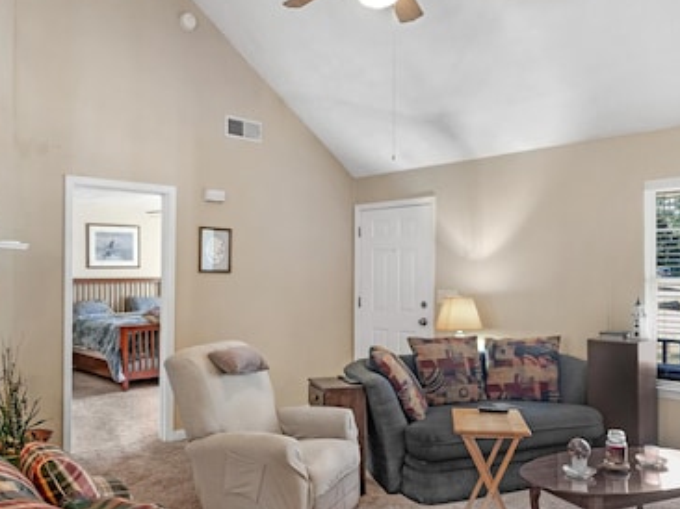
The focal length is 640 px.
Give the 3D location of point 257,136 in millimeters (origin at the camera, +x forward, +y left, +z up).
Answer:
(5823, 757, 1073)

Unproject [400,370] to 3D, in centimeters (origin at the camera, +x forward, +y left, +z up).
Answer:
(404, -38, -74)

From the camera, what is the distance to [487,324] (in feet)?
17.8

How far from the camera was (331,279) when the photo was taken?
6440mm

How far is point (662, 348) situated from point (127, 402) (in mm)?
4987

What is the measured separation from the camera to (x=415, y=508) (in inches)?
142

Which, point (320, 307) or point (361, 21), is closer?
point (361, 21)

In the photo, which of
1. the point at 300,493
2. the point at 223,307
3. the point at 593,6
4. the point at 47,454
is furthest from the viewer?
the point at 223,307

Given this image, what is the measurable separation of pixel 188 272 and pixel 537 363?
9.31ft

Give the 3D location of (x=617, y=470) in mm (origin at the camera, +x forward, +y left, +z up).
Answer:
(3138, -1371, -1071)

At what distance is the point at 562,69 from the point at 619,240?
1.30 meters

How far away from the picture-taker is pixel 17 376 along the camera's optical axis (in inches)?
169

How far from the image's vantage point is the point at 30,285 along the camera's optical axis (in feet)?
14.4

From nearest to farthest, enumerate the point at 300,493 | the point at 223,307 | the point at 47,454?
the point at 47,454 < the point at 300,493 < the point at 223,307

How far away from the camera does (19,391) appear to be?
424cm

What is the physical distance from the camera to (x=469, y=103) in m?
5.01

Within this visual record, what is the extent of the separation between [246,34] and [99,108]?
1.43 metres

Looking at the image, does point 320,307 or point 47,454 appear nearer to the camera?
point 47,454

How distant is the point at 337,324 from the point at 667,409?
10.2 feet

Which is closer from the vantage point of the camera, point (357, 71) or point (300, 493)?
point (300, 493)

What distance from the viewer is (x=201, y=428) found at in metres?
3.35

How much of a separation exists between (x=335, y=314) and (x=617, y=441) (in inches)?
140

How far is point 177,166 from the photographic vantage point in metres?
5.24
